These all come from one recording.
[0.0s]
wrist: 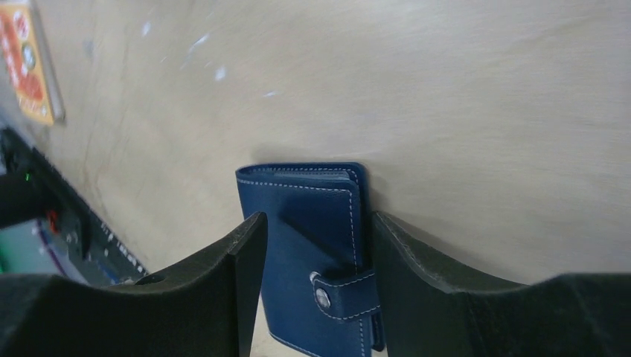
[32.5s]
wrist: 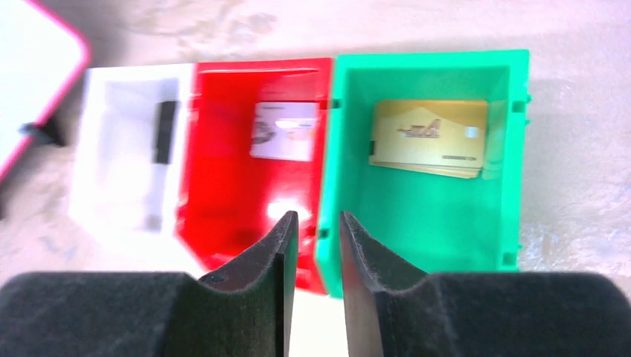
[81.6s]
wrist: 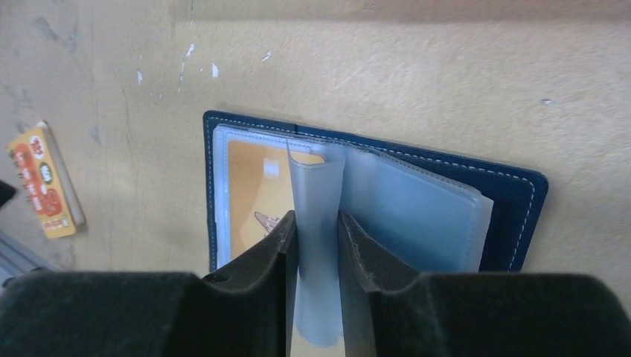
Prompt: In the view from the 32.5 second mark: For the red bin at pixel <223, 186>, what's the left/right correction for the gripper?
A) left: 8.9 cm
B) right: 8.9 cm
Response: A

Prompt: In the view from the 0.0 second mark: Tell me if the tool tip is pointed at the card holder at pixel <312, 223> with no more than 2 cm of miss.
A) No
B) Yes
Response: B

